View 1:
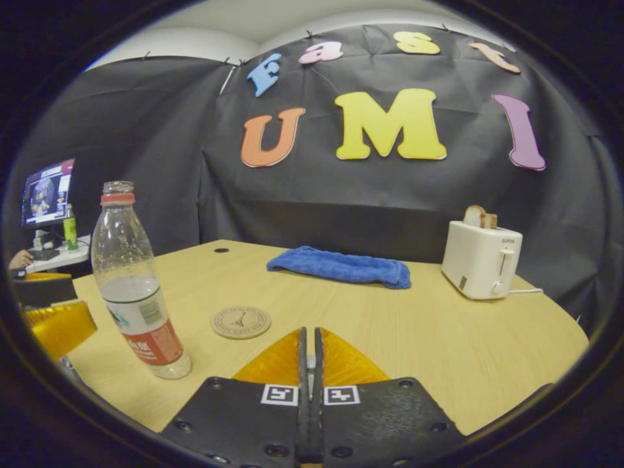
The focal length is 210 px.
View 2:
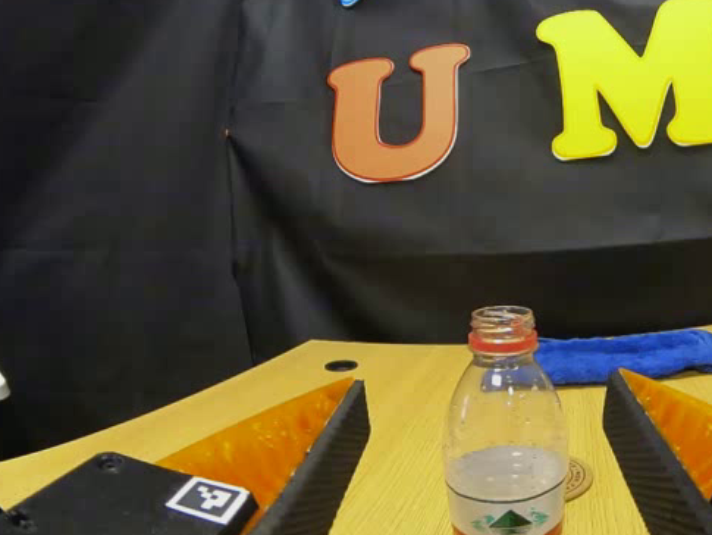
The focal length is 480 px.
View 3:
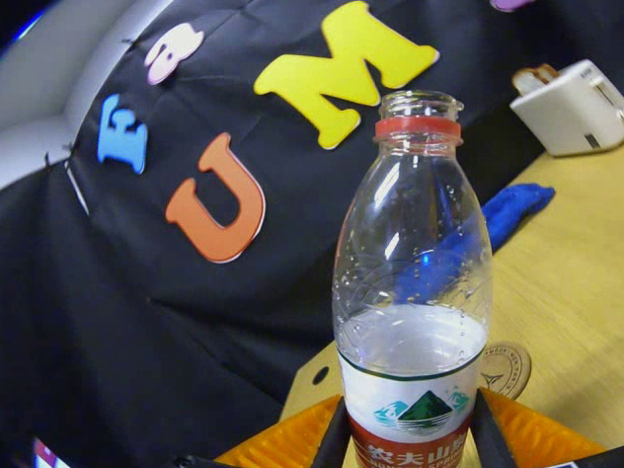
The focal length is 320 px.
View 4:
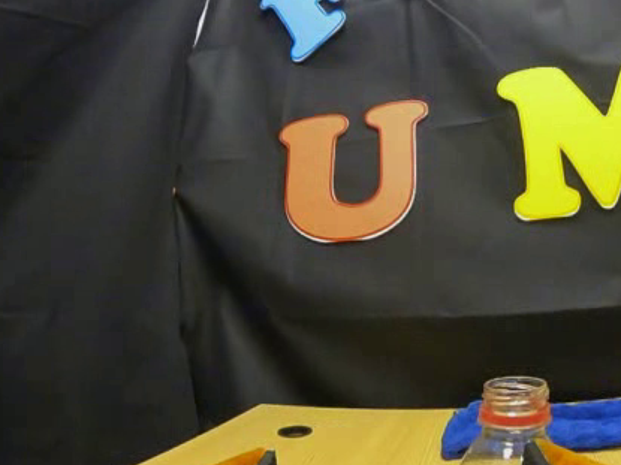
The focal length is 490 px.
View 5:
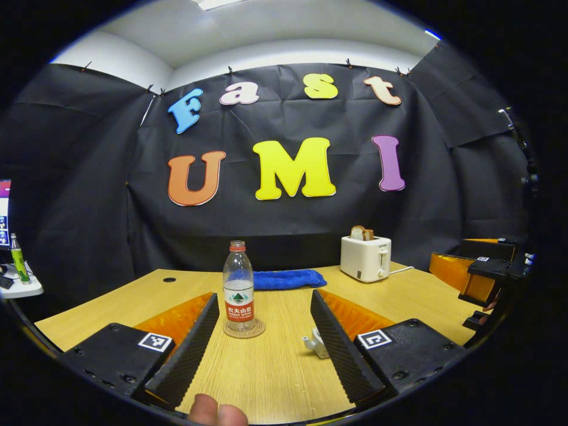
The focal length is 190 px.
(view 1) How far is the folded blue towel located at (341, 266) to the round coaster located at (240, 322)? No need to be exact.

About 30 cm.

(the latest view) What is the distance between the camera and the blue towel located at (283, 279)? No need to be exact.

About 53 cm.

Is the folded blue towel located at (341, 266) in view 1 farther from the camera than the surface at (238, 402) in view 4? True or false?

False.

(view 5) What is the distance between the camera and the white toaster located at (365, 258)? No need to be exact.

About 49 cm.

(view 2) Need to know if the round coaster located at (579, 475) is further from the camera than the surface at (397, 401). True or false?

False.

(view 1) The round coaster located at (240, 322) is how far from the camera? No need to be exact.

About 28 cm.

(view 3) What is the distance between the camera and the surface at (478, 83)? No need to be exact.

About 47 cm.

